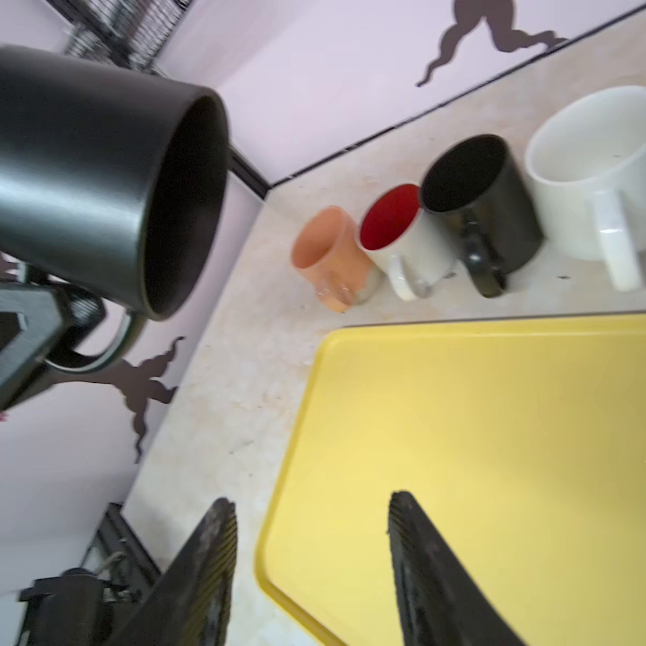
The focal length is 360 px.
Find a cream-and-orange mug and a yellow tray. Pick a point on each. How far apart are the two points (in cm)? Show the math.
Cream-and-orange mug: pixel (352, 283), depth ≈ 42.5 cm
Yellow tray: pixel (614, 456), depth ≈ 23.0 cm
Gap in the image plane ≈ 18.4 cm
Depth gap = 42.5 − 23.0 = 19.5 cm
Total distance = √(gap in the image plane² + depth gap²) = √(18.4² + 19.5²) = 26.8 cm
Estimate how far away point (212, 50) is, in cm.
68.5
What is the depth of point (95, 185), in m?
0.105
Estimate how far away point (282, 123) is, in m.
0.756
